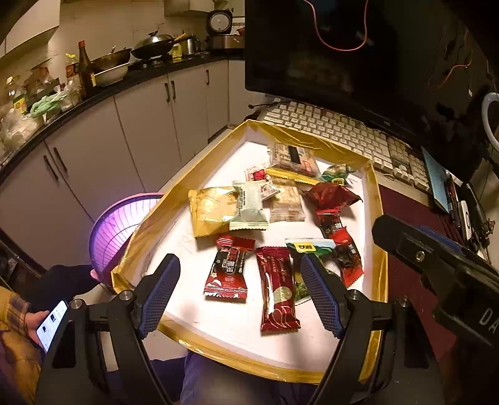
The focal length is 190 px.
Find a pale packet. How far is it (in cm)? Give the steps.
Location: (249, 207)
Edges: (249, 181), (249, 229)
Size in the image = 229 − 181 = 48 px
Actual size ≈ 4.6 cm
Depth = focal length × actual size / size in the image = 190 × 4.6 / 48 = 18.2 cm
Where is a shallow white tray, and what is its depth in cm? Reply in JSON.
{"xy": [202, 322], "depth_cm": 13.6}
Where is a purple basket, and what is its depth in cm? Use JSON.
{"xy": [121, 230], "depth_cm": 37.9}
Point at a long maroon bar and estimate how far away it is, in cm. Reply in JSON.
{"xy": [277, 296], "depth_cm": 14.5}
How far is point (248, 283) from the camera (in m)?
0.162
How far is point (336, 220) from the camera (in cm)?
19.6
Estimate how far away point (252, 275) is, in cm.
16.8
